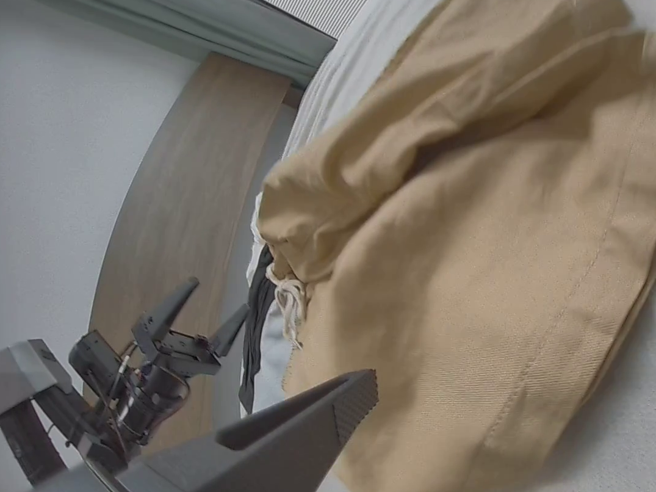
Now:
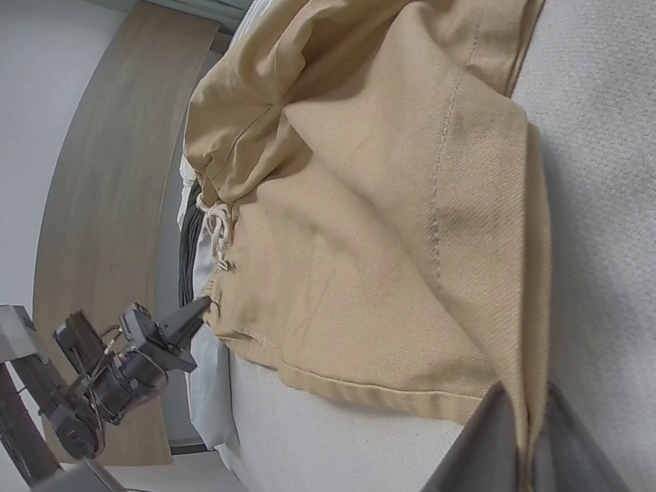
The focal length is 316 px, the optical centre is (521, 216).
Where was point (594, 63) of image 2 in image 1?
out of view
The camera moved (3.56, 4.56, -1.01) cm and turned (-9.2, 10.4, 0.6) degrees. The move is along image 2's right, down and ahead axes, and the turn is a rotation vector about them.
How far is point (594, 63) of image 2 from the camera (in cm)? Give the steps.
Same point in image 1: out of view, so can't triangulate
Depth ≈ 8.9 cm
